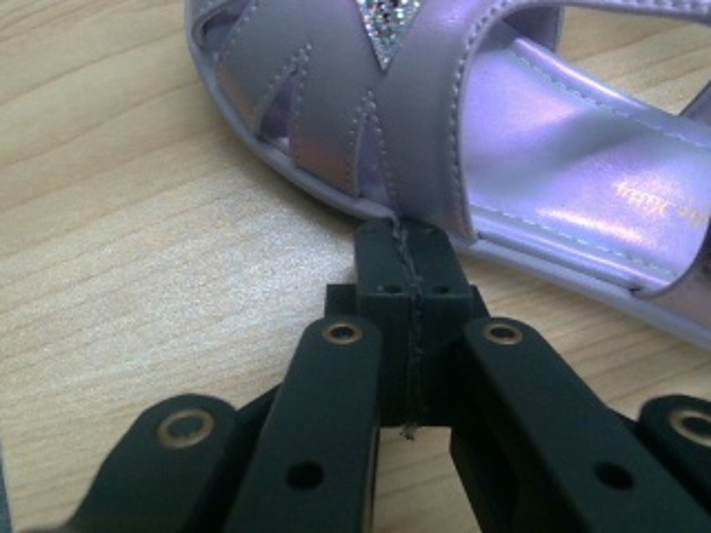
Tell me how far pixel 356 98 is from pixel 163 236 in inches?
2.13

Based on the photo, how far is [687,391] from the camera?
115 mm

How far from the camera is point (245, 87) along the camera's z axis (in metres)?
0.10

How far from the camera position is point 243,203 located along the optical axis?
0.378 ft

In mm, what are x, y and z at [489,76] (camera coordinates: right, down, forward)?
(35, -49, 124)

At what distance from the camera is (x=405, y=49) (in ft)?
0.29

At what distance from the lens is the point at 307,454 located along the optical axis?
0.05 m

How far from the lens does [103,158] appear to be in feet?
0.38

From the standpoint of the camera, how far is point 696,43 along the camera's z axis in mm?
144

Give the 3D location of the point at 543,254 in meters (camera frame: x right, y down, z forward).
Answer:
(0.044, -0.003, 0.112)

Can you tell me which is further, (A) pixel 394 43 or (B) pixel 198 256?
(B) pixel 198 256

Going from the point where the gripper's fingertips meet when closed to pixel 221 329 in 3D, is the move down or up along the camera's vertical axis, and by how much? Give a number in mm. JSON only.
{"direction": "down", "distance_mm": 19}

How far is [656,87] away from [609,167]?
4.0cm

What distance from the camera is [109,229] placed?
11.0 centimetres

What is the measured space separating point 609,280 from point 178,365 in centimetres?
10.0

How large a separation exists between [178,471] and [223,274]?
0.201 ft

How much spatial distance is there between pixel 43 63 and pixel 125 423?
9.0 centimetres

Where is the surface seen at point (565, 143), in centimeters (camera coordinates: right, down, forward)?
(5.3, -3.1, 12.1)

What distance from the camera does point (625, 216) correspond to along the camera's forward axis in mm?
117

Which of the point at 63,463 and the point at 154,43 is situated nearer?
the point at 63,463

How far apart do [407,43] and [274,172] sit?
0.05 meters

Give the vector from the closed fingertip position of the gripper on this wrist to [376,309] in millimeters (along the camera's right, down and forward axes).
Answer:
(-3, 12, -28)

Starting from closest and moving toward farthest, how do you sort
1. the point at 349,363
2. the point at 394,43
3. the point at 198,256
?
1. the point at 349,363
2. the point at 394,43
3. the point at 198,256

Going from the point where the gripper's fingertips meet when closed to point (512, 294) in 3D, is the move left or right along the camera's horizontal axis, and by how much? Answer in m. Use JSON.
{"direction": "right", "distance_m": 0.031}

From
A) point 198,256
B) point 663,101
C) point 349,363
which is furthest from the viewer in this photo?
point 663,101

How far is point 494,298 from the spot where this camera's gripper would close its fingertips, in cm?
3.1
